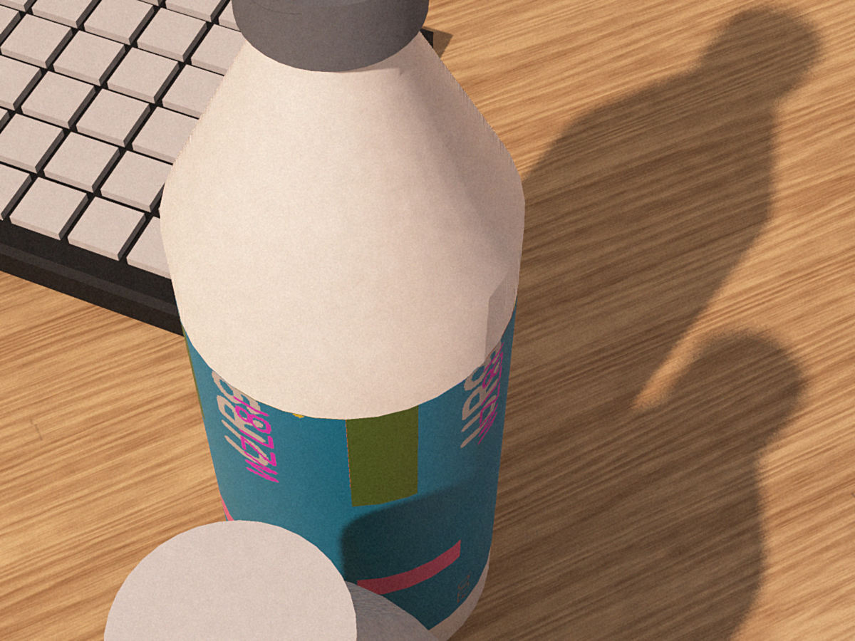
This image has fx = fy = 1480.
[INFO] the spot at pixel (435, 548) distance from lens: 32.1 cm
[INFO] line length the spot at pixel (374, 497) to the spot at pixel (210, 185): 7.8 cm
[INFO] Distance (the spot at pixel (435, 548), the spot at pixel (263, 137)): 12.2 cm
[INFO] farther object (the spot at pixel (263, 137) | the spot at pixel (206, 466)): The spot at pixel (206, 466)
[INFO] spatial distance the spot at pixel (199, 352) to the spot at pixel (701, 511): 17.2 cm
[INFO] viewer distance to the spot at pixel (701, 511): 39.3 cm
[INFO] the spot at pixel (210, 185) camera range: 24.4 cm
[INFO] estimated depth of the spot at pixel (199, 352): 27.2 cm
